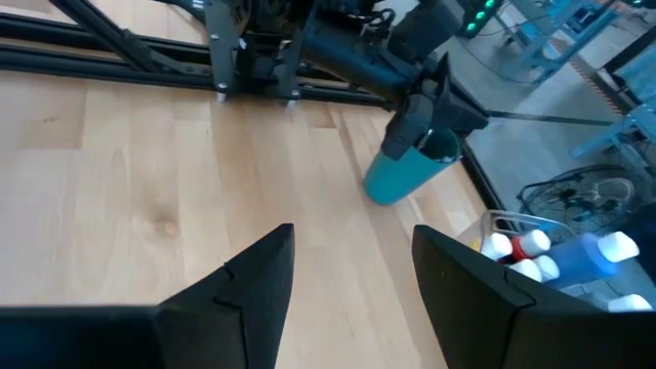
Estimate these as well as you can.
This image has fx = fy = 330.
Prompt: Taking the camera as the origin, where is the bottle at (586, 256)? Express it as x, y, z in cm along x right, y down, z forward.
Response: (28.6, 8.2, 36.1)

